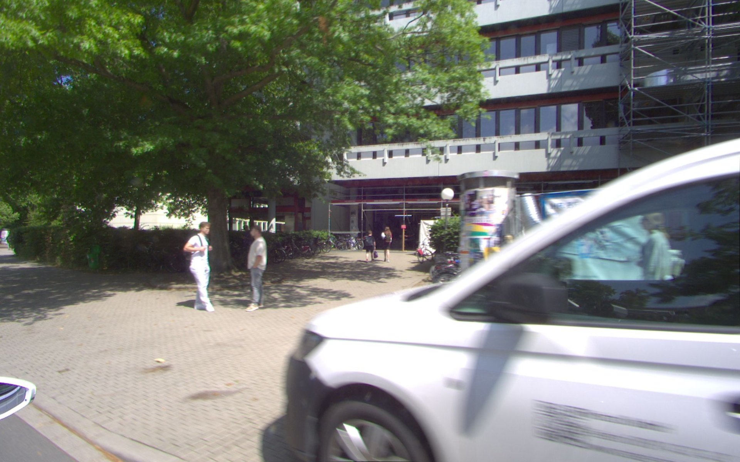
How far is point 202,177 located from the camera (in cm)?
1136

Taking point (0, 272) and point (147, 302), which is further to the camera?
point (0, 272)

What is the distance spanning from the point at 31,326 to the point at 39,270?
12.1 metres

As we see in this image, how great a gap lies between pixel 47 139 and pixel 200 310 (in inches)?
223

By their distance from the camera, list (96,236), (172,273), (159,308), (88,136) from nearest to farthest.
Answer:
(159,308)
(88,136)
(172,273)
(96,236)

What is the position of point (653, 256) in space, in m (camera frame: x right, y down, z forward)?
(1.02, 0.06, 1.36)

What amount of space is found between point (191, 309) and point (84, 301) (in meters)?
3.02

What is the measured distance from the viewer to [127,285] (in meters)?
10.8

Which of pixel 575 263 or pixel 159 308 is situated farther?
pixel 159 308

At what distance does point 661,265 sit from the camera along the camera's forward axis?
4.43 feet

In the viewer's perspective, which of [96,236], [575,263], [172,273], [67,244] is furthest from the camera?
[67,244]

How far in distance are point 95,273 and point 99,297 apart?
20.6 ft

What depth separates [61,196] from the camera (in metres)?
31.9

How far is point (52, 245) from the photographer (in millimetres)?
21085

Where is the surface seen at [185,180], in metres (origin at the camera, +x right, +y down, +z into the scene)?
(-5.63, -1.68, 11.55)

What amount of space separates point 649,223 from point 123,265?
19.6m

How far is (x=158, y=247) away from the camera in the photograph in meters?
18.0

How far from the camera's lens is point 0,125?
8.91 m

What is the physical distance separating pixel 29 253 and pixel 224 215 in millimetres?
21353

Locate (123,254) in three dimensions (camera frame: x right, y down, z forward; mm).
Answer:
(-10385, 675, 15913)

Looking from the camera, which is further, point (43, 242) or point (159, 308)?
point (43, 242)

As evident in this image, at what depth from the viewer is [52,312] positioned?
7.46 metres

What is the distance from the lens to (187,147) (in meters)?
10.0
